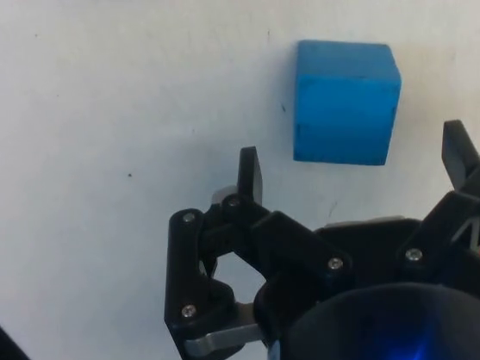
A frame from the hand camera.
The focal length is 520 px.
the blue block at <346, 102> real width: 51 mm
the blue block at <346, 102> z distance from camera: 258 mm
